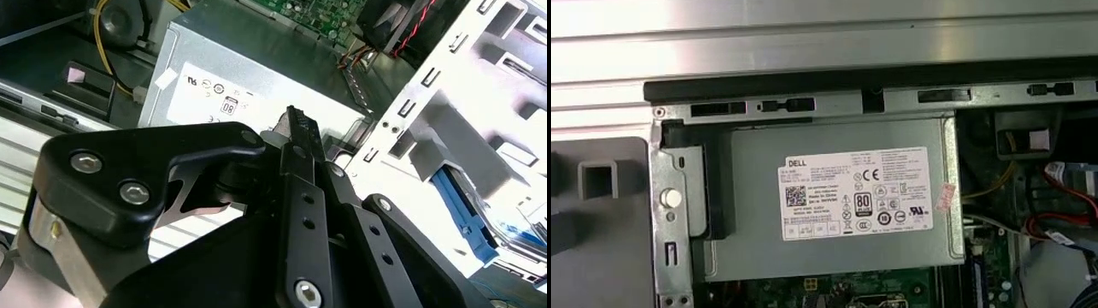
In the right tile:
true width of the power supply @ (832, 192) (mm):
79
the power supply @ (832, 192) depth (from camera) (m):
0.223
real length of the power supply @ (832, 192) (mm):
125
